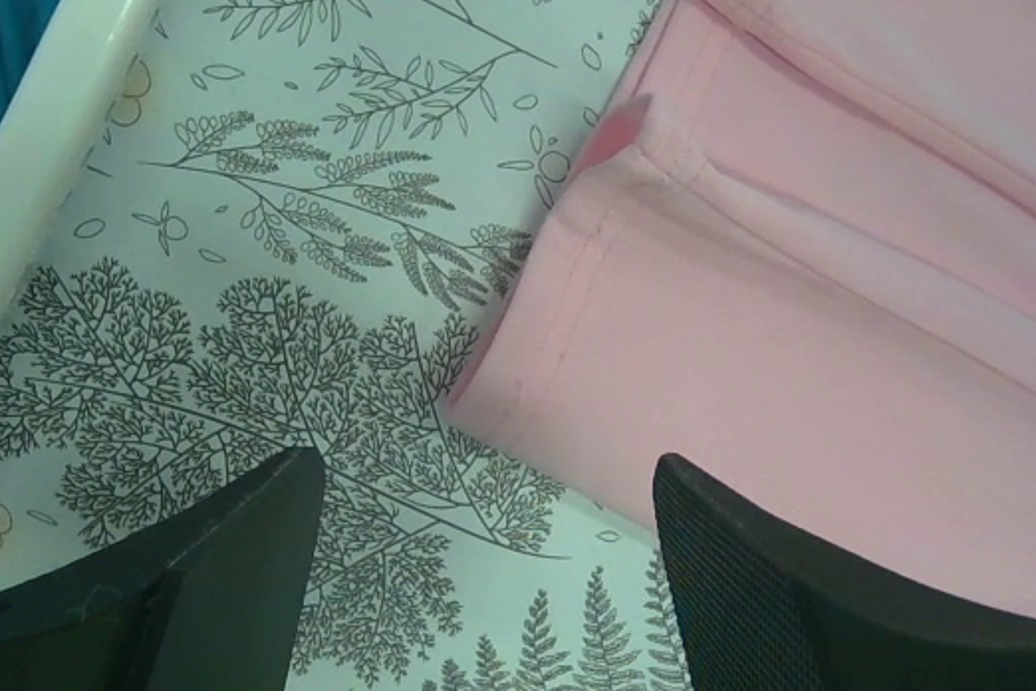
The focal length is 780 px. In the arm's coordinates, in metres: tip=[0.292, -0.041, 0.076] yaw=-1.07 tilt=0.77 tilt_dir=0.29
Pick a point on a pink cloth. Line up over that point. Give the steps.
Pink cloth: pixel (832, 271)
Where the gripper would land: (439, 414)
Offset right in the picture ≈ 0.112 m
Offset up in the picture ≈ 0.039 m
Picture right, in the arm's axes = (cos(yaw), sin(yaw)) = (cos(-1.07), sin(-1.07)) = (0.480, -0.877)
Picture up, in the arm's axes = (-sin(yaw), cos(yaw)) = (0.877, 0.480)
Move = offset right · picture right + offset up · picture up = 0.112 · (0.480, -0.877) + 0.039 · (0.877, 0.480) = (0.088, -0.080) m
Target = tip + move = (0.292, -0.041) + (0.088, -0.080) = (0.380, -0.121) m
Distance to move = √(0.088² + (-0.080)²) = 0.119 m
Lined up to begin with (within 0.02 m)? 0.119 ≥ 0.02, so no
